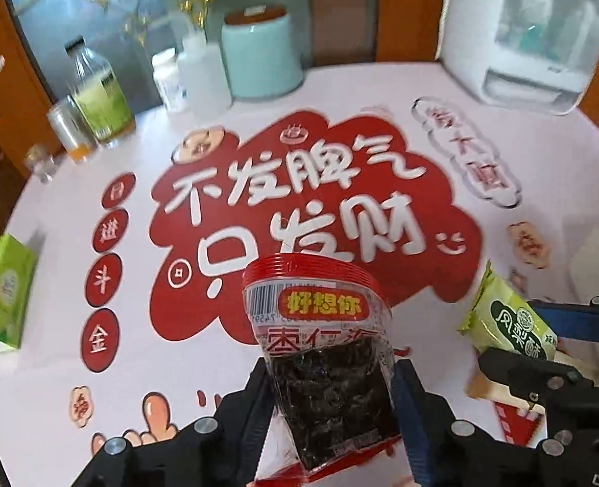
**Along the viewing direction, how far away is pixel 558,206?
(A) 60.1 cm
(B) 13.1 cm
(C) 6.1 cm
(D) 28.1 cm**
D

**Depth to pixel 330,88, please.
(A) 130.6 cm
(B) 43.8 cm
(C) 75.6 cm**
B

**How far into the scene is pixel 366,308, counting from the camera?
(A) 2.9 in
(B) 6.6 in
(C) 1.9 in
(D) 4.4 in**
D

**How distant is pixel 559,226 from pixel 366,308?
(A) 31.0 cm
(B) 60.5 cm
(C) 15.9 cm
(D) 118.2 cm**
A

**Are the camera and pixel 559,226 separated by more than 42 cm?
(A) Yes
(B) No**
B

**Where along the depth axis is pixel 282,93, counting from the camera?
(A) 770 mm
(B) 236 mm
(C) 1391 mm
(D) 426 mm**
D

